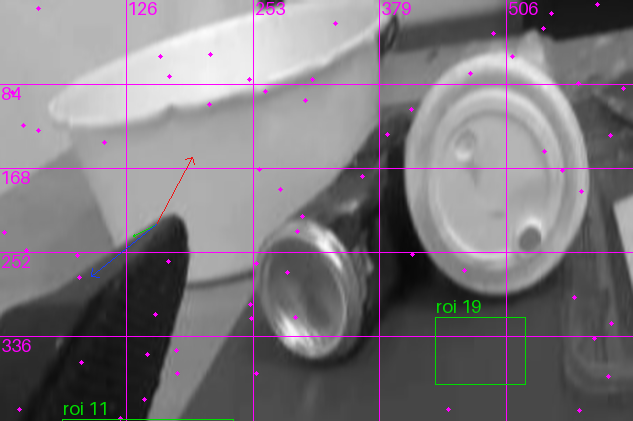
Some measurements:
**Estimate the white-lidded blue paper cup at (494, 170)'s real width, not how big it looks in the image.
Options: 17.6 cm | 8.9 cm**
8.9 cm

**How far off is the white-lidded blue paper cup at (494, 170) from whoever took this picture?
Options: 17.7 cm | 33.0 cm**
33.0 cm

